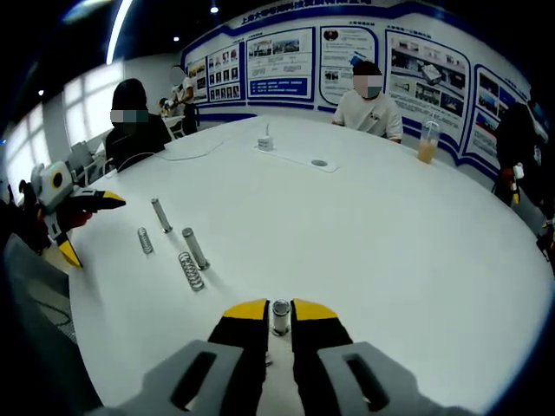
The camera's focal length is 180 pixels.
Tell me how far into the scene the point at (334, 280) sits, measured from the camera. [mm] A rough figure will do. 185
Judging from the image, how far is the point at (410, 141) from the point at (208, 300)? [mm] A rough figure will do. 2128
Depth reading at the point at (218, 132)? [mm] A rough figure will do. 737
